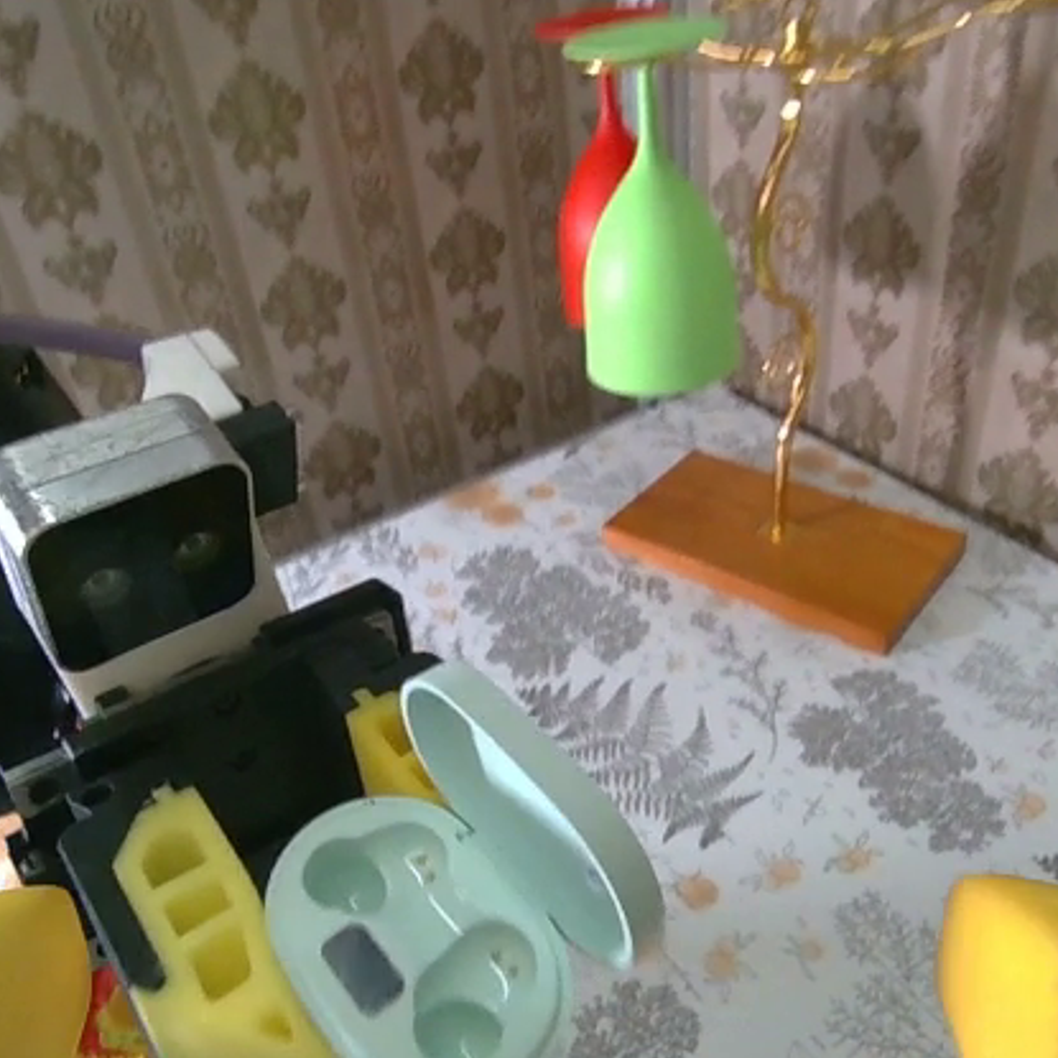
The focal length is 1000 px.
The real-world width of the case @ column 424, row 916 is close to 6 centimetres.
